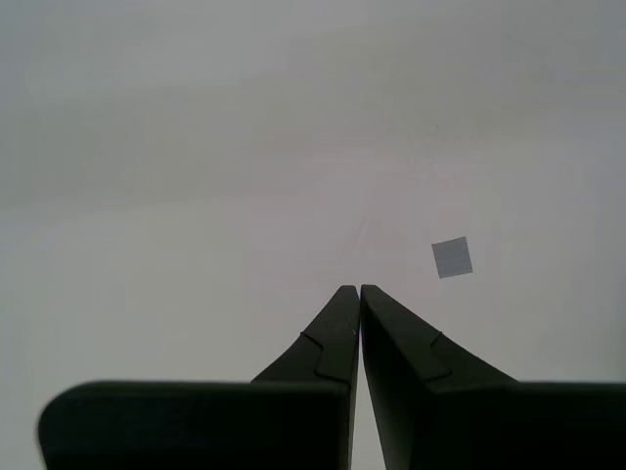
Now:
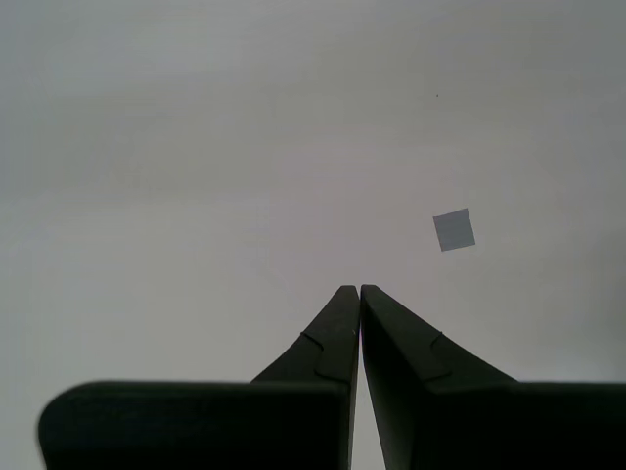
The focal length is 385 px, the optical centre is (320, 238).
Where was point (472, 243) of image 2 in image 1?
[470, 271]
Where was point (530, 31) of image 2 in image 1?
[530, 66]
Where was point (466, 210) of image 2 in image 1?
[464, 238]
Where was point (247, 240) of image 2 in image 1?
[247, 261]
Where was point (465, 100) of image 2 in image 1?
[465, 130]
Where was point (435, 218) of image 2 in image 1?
[434, 246]
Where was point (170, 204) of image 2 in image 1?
[171, 223]
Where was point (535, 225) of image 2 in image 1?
[532, 255]
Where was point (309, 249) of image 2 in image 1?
[308, 272]
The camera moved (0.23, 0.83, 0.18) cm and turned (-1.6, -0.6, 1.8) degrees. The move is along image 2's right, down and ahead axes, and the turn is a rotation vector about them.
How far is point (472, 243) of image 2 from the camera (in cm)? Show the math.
Same point in image 1: (470, 271)
Lens distortion: small
With the camera's turn undone = (470, 271) rotated by (1.6, 0.6, -1.8) degrees = (475, 256)
Disparity in y = 256 − 243 = 13 px
Pixels from centre = 256 − 238 = 18 px
Depth = (focal length × move down − pixels from centre × move ahead) / disparity = (385 × 0.83 − 18 × 0.18) / 13 = (319.55 − 3.24) / 13 = 316.31 / 13 = 24.3 cm
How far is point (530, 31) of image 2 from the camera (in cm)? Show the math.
Same point in image 1: (530, 66)
Lens distortion: small
With the camera's turn undone = (530, 66) rotated by (1.6, 0.6, -1.8) degrees = (532, 45)
Disparity in y = 45 − 31 = 14 px
Pixels from centre = 45 − 238 = -193 px
Depth = (focal length × move down − pixels from centre × move ahead) / disparity = (385 × 0.83 − (-193) × 0.18) / 14 = (319.55 − (-34.74)) / 14 = 354.29 / 14 = 25.3 cm
